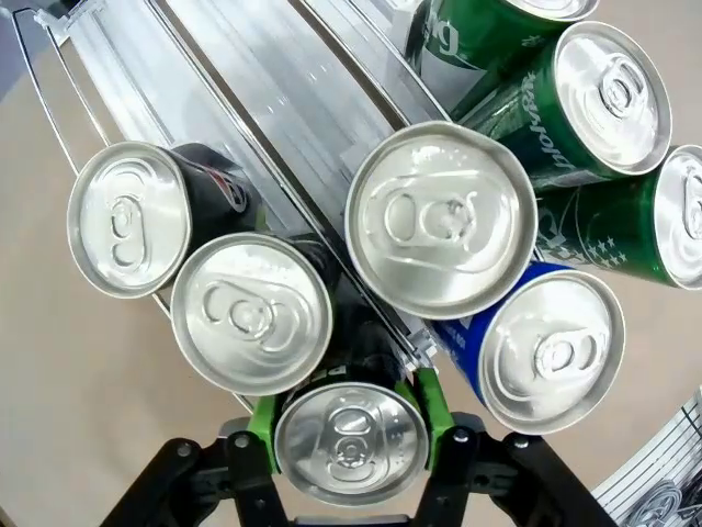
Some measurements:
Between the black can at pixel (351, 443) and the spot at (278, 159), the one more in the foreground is the black can at pixel (351, 443).
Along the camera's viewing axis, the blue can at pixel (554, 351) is 10.4 centimeters out.
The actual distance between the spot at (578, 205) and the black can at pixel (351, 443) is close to 12.8 centimeters.
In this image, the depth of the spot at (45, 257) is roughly 24.1 centimeters.
